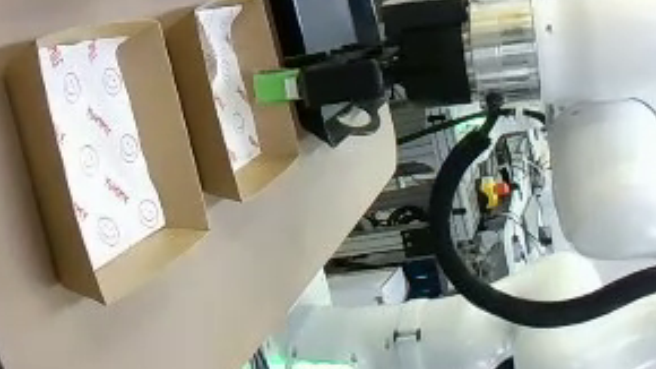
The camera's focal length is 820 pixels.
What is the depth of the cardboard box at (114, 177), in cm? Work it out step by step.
Actual span ≈ 15.5 cm
Endpoints: (77, 28), (141, 283)
Span in pixels = √((141 - 77)² + (283 - 28)²) = 263 px
Distance from the camera = focal length · actual span / span in pixels = 820 · 15.5 / 263 = 48.3 cm
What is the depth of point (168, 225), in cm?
53.8
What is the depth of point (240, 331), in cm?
60.8
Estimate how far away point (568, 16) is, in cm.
57.9
